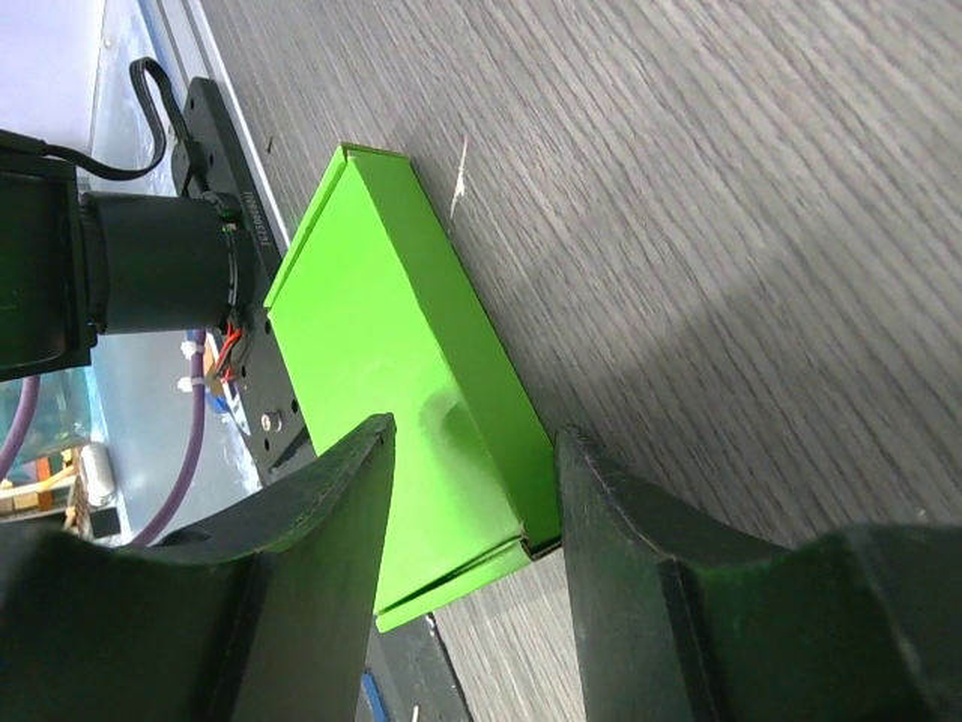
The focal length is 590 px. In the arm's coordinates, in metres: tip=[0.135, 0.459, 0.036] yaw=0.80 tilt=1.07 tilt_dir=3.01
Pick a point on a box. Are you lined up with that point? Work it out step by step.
Box: pixel (379, 322)
Where the gripper would land if it went straight down: (472, 431)
Gap right in the picture ~ -0.037 m
Gap up in the picture ~ 0.027 m
Picture right, in the arm's axes = (cos(yaw), sin(yaw)) = (cos(0.80), sin(0.80)) = (0.697, 0.717)
Picture up, in the arm's axes = (-sin(yaw), cos(yaw)) = (-0.717, 0.697)
Move = gap right * picture right + gap up * picture up = -0.037 * (0.697, 0.717) + 0.027 * (-0.717, 0.697) = (-0.045, -0.008) m
Goal = tip + move = (0.135, 0.459) + (-0.045, -0.008) = (0.090, 0.451) m
Distance to move = sqrt((-0.045)**2 + (-0.008)**2) = 0.046 m
Lined up (within 0.02 m)? 0.046 >= 0.02, so no
